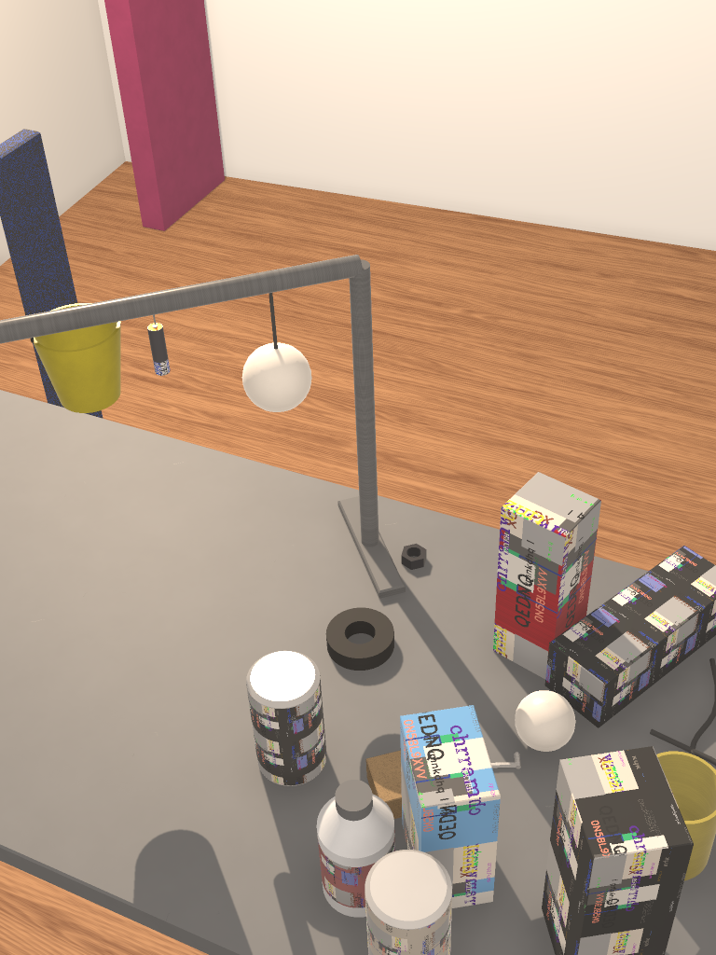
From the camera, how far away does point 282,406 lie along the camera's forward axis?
3.761ft

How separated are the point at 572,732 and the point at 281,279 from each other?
50.1 cm

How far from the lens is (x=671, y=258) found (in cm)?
354.1

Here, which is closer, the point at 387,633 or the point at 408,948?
the point at 408,948

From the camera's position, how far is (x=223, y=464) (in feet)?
4.832

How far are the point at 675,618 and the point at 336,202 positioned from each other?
9.665 feet

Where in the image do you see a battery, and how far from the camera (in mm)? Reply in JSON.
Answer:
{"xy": [158, 349], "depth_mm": 1093}

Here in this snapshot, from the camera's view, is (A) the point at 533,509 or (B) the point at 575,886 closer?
(B) the point at 575,886

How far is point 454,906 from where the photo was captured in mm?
1004

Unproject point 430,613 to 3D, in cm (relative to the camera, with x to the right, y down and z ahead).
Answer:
(7.8, 14.6, 126.9)

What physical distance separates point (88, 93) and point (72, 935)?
282.8cm

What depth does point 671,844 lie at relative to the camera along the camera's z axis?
0.813m

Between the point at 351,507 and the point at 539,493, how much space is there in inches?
12.98

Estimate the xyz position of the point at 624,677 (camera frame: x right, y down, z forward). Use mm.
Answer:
(253, 190, 1124)

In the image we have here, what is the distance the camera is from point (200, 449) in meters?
1.499

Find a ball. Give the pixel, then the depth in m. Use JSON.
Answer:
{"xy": [277, 378], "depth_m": 1.129}

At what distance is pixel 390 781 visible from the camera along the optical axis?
107.1 centimetres

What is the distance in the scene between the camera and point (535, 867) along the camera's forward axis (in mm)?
1034
